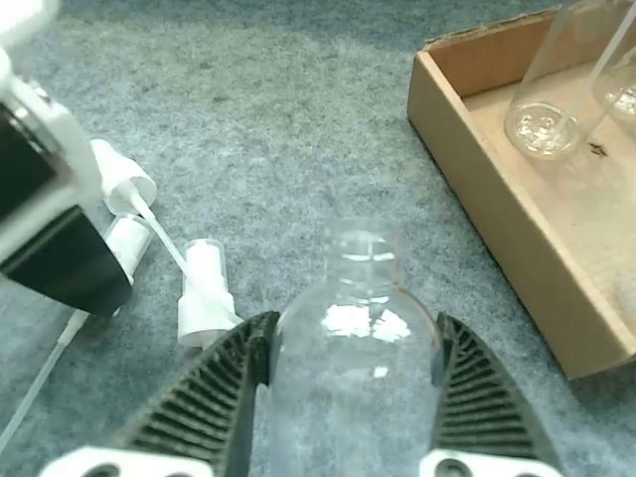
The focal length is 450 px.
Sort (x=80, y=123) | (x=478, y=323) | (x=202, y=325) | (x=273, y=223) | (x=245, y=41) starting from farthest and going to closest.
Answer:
(x=245, y=41) → (x=80, y=123) → (x=273, y=223) → (x=478, y=323) → (x=202, y=325)

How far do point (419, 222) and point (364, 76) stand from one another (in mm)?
99

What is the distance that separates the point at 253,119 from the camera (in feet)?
0.79

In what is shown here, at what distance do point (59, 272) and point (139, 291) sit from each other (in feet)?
0.24

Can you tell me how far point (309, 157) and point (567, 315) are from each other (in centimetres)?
13.7

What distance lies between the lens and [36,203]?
0.11 metres

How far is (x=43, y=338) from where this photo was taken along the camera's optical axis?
0.19 meters

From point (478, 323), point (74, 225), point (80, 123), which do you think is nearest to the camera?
point (74, 225)

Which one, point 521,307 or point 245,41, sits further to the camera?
point 245,41

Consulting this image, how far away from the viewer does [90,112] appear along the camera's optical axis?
242 mm

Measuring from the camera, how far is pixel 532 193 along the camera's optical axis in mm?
220

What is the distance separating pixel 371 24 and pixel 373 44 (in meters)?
0.02

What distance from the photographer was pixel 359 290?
11.0 centimetres

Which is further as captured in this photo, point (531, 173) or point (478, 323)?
point (531, 173)

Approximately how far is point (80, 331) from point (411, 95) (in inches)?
7.36

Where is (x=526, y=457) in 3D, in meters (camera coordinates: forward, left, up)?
(0.077, -0.034, -0.038)

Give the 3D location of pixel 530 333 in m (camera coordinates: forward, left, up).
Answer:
(0.190, -0.085, -0.040)

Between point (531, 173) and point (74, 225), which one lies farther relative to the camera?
point (531, 173)

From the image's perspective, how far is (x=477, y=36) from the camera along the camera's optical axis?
0.711 feet

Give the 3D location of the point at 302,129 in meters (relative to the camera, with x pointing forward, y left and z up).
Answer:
(0.239, 0.014, 0.058)

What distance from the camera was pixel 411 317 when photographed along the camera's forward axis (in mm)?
111

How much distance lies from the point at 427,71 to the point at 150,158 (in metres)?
0.14

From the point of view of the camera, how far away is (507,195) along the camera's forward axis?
0.581 feet
